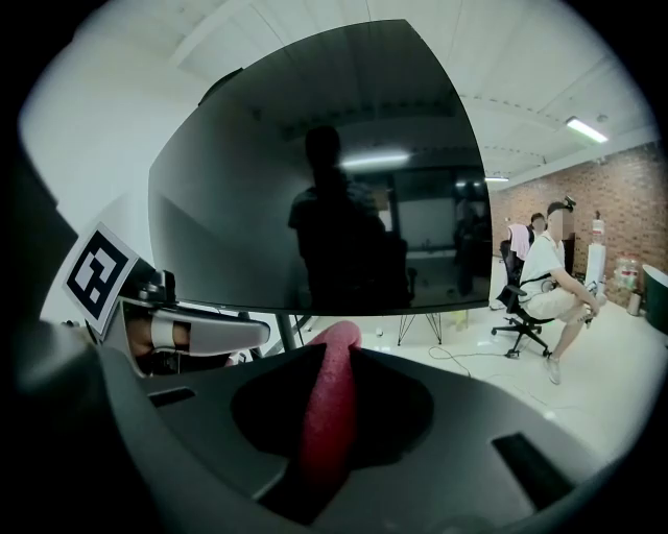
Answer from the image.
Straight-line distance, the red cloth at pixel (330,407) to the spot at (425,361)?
1.560 m

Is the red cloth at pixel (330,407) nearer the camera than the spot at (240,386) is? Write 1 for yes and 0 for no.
0

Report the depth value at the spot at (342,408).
0.074 m

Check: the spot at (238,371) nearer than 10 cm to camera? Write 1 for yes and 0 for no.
1

